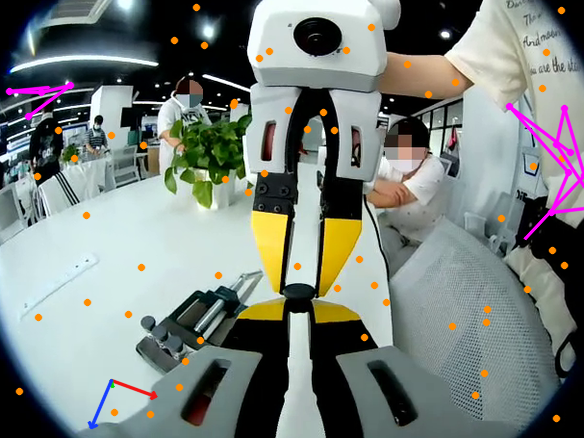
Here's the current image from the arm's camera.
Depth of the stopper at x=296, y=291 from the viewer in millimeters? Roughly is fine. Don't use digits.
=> one hundred seventeen millimetres
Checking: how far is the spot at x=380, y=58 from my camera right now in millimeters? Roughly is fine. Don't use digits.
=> seventy-five millimetres
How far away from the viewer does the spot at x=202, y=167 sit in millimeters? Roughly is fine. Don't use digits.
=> five hundred fifty millimetres
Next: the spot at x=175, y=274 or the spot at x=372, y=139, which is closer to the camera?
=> the spot at x=372, y=139
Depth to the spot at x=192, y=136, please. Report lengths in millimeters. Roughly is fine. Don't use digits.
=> five hundred forty millimetres
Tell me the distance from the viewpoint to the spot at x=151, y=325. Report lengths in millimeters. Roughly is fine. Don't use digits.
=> one hundred sixty-one millimetres
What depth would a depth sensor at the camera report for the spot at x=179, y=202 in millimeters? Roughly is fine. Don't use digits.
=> six hundred seventy millimetres
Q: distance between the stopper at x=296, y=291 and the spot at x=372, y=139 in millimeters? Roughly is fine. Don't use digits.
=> one hundred one millimetres
